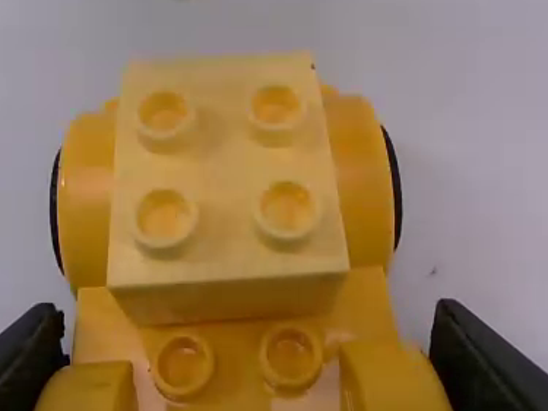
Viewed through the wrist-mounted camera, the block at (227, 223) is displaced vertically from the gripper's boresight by 2.9 cm up.
